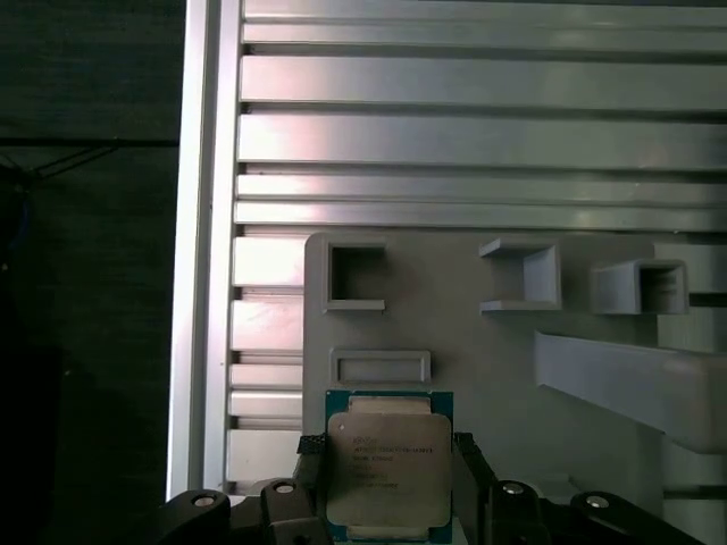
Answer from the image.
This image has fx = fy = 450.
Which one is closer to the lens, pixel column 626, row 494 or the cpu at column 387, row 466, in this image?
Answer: It's the cpu at column 387, row 466.
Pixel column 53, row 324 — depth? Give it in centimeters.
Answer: Roughly 111.8 cm from the viewpoint.
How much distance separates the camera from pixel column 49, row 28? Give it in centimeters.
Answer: That's 118.2 cm.
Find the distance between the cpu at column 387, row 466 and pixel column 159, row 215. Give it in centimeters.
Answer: Estimated: 114.4 cm.
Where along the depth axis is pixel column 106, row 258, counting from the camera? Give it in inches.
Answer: About 44.7 in from the camera.
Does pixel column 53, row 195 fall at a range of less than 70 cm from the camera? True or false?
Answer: false
